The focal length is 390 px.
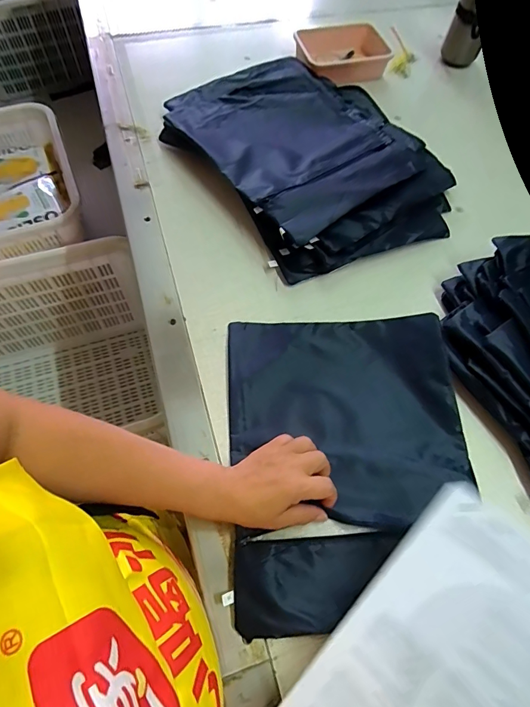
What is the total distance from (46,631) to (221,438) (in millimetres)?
291

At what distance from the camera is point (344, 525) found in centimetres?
42.4

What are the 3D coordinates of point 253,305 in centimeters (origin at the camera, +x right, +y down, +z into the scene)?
(-1.6, -6.6, 53.7)

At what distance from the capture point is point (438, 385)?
0.481 m

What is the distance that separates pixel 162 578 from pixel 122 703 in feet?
0.464

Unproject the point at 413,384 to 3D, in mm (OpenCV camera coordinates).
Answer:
(183, 38, 483)

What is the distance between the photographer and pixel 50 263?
106.4cm

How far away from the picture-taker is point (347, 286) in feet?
1.823

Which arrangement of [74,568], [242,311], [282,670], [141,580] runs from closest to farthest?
1. [74,568]
2. [141,580]
3. [282,670]
4. [242,311]

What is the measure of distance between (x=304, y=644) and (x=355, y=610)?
0.073m

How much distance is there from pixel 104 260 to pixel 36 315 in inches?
11.71

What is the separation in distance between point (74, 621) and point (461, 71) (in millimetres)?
1080

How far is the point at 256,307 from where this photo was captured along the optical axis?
21.05 inches

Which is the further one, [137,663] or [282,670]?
[282,670]

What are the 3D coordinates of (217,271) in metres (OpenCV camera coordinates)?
(-0.068, -0.116, 0.560)

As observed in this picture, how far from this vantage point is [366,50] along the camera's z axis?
78.2cm

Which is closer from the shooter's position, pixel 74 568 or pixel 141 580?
pixel 74 568

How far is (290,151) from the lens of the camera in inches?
24.03

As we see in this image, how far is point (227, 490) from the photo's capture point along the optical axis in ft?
1.235

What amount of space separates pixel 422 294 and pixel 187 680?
0.505 m

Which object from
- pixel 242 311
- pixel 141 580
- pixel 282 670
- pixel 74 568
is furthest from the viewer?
pixel 242 311

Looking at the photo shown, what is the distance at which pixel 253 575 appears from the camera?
390 mm

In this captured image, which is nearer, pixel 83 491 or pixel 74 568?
pixel 74 568
